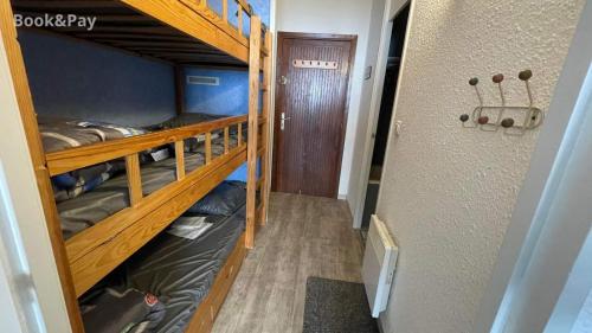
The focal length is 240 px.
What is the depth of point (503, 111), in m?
0.638
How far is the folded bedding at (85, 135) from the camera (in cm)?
80.9
